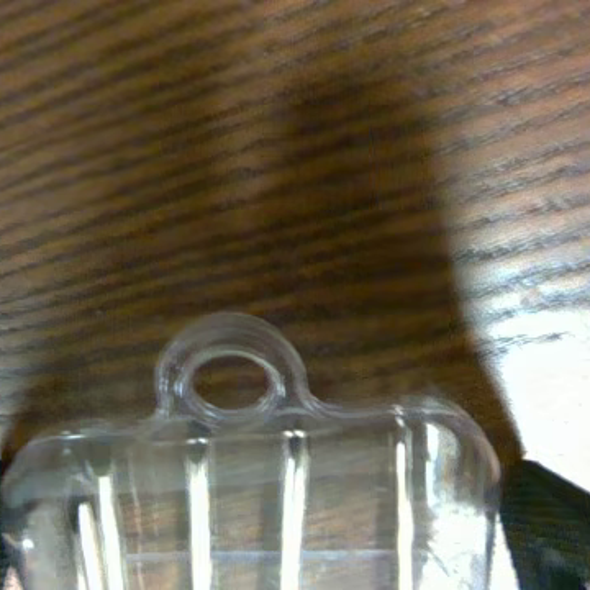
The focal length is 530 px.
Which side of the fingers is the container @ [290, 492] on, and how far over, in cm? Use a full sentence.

To be in line with the container @ [290, 492], the fingertips should slide 0.5 cm to the right.

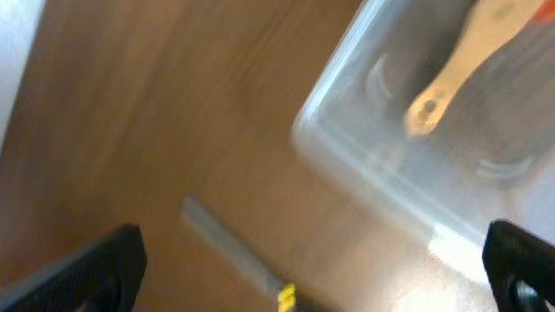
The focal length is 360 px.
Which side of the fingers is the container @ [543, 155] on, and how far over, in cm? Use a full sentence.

To be in line with the container @ [543, 155], the fingertips should slide 17.7 cm to the right.

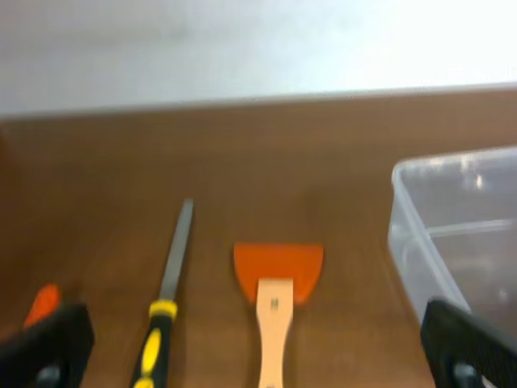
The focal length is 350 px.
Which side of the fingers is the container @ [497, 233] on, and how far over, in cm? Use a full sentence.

To be in line with the container @ [497, 233], the fingertips should slide 25.5 cm to the right.

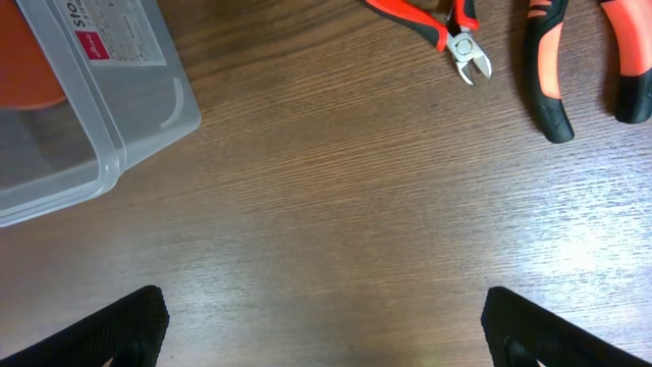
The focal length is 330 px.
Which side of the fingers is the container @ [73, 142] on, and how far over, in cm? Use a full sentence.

To be in line with the container @ [73, 142], the fingertips should slide 20.2 cm to the left.

